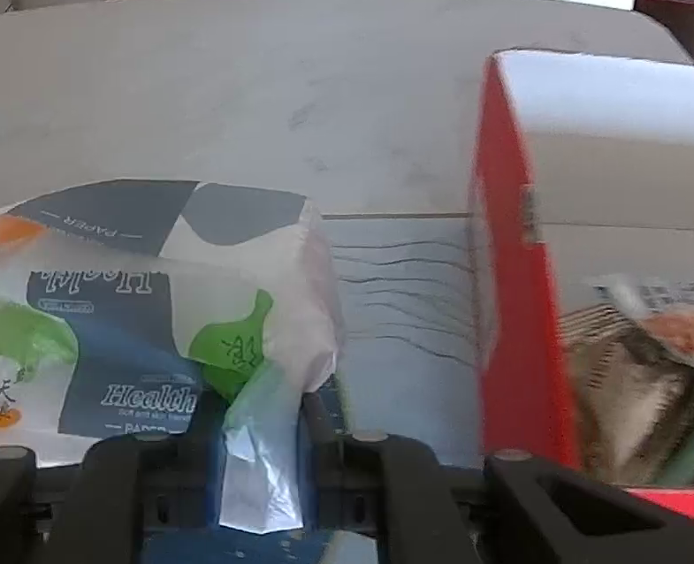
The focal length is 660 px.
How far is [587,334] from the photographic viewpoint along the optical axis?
0.284 m

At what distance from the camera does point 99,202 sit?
15.8 centimetres

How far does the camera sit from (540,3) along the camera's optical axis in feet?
1.774

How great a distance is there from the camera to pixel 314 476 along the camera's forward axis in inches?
3.94

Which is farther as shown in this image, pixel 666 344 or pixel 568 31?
pixel 568 31

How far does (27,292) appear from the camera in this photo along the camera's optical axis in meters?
0.144

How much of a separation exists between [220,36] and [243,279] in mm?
420

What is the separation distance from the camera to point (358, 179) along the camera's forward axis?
0.393 m

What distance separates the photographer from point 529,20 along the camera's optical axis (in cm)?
52.0

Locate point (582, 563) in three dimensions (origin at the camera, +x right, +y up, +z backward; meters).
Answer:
(0.025, -0.029, -0.061)

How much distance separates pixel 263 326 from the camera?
0.136 meters

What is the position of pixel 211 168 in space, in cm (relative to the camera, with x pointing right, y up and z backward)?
(-8.4, 7.1, -40.2)

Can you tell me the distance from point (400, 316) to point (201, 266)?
0.197 m

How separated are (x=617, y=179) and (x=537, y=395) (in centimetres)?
18.7

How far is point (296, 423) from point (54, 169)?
348mm

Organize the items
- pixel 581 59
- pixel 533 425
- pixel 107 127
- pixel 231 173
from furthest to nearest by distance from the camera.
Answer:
pixel 107 127 → pixel 231 173 → pixel 581 59 → pixel 533 425

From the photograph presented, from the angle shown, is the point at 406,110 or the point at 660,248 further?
the point at 406,110

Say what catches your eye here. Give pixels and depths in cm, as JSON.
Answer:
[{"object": "red box", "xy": [521, 269], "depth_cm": 23.2}, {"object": "table", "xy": [189, 74], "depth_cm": 47.0}]
